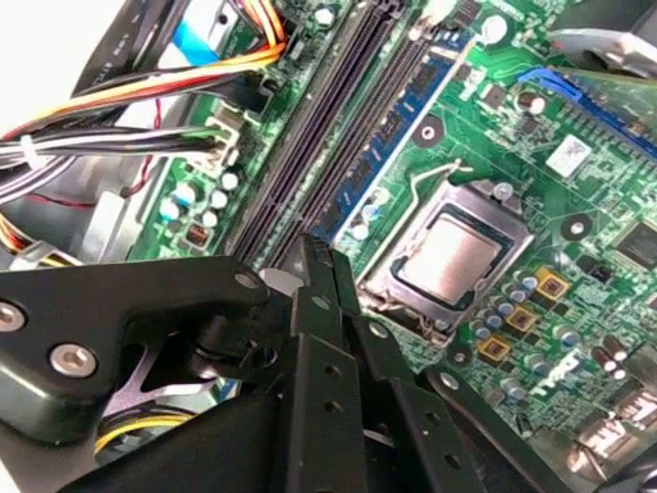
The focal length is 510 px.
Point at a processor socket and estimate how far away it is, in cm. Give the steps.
Position in the image: (451, 250)
Opposite edges: (393, 319), (493, 199)
Size in pixels = sqrt((493 - 393)^2 + (319 - 199)^2) = 156 px
Actual size: about 6.5 cm
Depth = focal length * actual size / size in pixels = 510 * 6.5 / 156 = 21.2 cm
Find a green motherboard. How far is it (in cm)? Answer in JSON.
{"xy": [565, 339], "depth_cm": 22.8}
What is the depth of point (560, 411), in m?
0.253
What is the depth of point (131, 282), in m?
0.097
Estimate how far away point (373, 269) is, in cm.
21.6
